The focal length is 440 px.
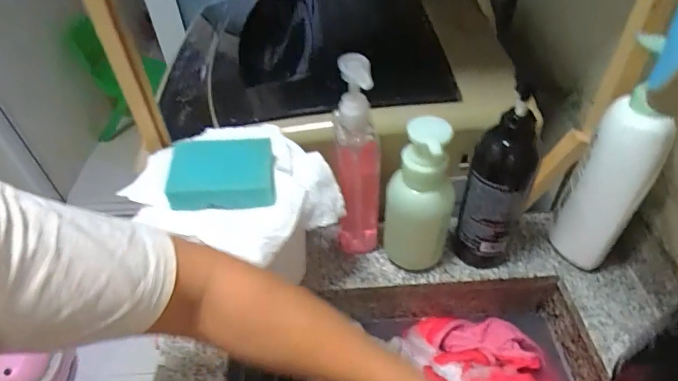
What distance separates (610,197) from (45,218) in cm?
50.8

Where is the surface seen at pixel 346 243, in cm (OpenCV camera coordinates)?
(1.0, 6.9, 56.8)

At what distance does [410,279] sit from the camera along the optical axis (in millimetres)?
535

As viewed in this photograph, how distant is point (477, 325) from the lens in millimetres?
587

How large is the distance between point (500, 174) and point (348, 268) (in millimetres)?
216

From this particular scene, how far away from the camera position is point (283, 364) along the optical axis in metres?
0.338

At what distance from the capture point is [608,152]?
455 mm

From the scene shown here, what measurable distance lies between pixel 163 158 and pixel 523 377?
0.478 metres

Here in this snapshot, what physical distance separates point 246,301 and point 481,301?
0.368 metres

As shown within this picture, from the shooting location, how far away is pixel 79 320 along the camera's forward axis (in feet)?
0.822

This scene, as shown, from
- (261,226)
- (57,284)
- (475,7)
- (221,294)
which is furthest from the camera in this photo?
(475,7)

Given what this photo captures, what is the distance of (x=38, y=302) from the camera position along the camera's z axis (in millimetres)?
229

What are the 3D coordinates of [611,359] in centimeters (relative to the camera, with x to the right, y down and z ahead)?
(28.5, 17.7, 45.7)

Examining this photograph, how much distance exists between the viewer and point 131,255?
10.91 inches

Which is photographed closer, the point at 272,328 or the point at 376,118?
the point at 272,328

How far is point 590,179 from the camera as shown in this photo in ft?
1.566

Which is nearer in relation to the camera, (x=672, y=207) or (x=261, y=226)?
(x=261, y=226)

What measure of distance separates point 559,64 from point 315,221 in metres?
0.683

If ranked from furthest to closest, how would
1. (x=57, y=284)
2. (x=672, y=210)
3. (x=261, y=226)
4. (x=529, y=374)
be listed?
(x=529, y=374)
(x=672, y=210)
(x=261, y=226)
(x=57, y=284)

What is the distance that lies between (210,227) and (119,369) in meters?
0.941

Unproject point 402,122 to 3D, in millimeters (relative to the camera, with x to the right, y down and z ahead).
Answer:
(76, -82, 524)

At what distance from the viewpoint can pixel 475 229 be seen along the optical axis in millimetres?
497

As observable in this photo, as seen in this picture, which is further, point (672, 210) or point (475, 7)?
point (475, 7)
